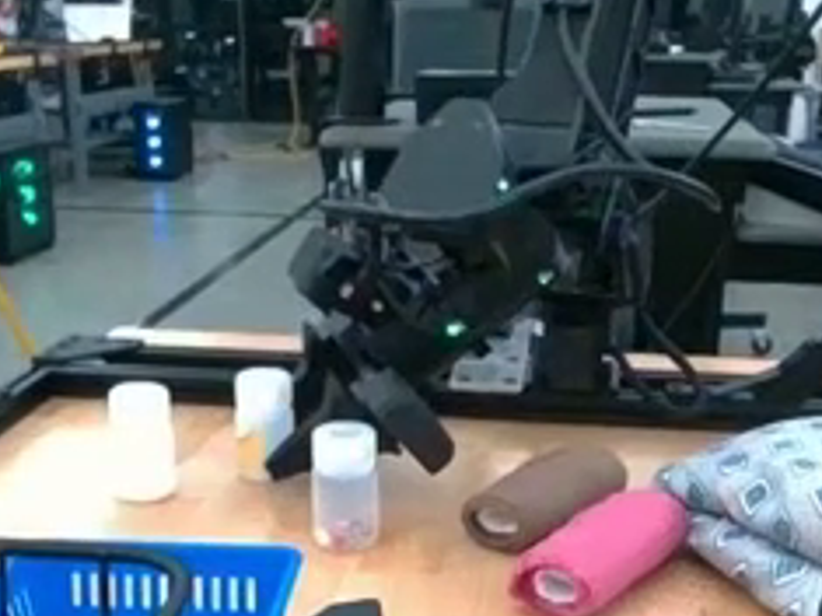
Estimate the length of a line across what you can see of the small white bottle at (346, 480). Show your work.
Real size ≈ 6.1 cm
Edge pixels: (346, 425), (346, 547)
Apparent size = 547 - 425 = 122 px
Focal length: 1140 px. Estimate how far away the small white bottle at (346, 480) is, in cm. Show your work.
Depth = focal length × real size / apparent size = 1140 × 6.1 / 122 = 57.0 cm
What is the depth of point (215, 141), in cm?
544.2
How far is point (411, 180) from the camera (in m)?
0.57
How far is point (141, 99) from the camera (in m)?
5.02
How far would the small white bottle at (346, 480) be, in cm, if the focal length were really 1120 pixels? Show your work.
Depth = focal length × real size / apparent size = 1120 × 6.1 / 122 = 56.0 cm
